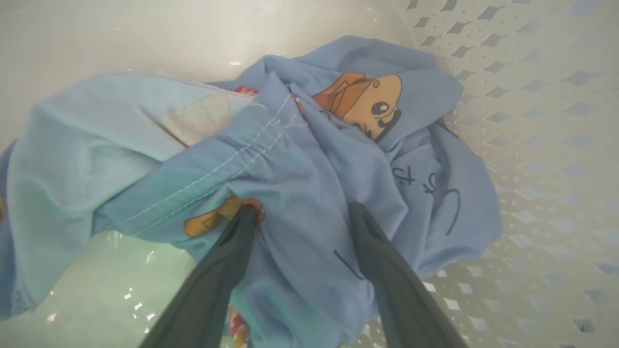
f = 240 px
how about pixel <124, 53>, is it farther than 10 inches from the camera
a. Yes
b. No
b. No
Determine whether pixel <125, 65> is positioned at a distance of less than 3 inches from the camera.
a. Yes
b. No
b. No
